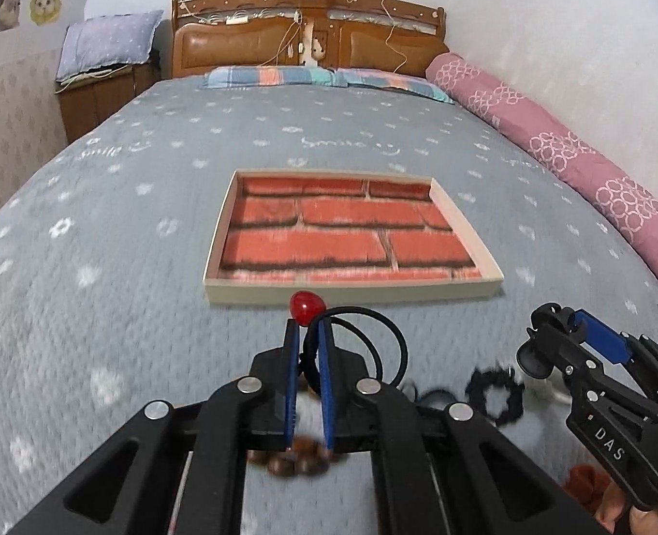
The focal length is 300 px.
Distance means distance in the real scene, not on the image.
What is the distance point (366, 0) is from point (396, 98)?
922 millimetres

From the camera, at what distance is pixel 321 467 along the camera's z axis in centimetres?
18.8

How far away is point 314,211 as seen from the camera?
1.387ft

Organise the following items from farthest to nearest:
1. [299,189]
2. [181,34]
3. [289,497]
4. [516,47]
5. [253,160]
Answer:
[181,34], [516,47], [253,160], [299,189], [289,497]

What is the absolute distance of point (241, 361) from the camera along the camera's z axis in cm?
24.7

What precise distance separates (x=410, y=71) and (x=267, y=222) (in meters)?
1.75

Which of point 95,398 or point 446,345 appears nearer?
point 95,398

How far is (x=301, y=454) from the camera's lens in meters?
0.19

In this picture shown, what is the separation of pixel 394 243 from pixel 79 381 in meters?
0.40

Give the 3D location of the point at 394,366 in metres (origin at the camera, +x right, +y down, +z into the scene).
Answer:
(0.061, 0.091, 0.261)

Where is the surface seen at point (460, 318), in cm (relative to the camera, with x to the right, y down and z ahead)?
(14.8, 5.8, 31.0)

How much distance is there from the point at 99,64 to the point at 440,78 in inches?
78.31

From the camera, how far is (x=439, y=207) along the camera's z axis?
464 mm

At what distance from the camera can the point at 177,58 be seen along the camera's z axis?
1299mm

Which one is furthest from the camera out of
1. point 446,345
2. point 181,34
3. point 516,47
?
point 181,34

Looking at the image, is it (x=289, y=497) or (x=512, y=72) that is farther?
(x=512, y=72)

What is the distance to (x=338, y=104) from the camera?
97.1 centimetres

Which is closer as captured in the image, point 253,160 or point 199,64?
point 253,160

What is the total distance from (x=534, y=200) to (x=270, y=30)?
1.67m

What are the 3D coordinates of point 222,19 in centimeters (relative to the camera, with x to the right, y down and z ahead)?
(-62.5, -151.8, 127.0)

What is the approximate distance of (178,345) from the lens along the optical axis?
0.804 feet

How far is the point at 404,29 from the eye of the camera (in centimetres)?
146.5

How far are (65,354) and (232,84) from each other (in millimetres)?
1334
